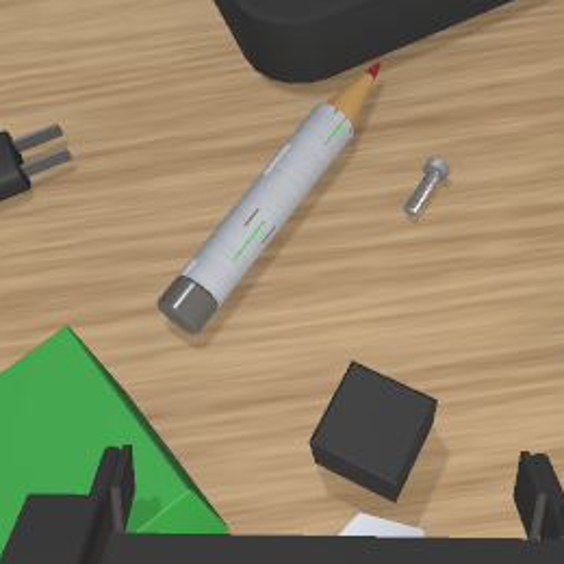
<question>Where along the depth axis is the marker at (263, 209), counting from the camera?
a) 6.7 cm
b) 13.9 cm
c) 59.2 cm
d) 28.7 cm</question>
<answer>d</answer>
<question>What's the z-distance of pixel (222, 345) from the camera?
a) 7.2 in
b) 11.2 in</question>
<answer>b</answer>
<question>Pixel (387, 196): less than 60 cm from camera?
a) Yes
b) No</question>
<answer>a</answer>
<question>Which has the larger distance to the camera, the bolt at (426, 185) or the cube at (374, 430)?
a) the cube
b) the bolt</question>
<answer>b</answer>
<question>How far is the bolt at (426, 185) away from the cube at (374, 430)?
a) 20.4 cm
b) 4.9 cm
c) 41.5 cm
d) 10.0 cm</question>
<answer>d</answer>
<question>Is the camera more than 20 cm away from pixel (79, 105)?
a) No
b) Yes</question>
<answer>b</answer>
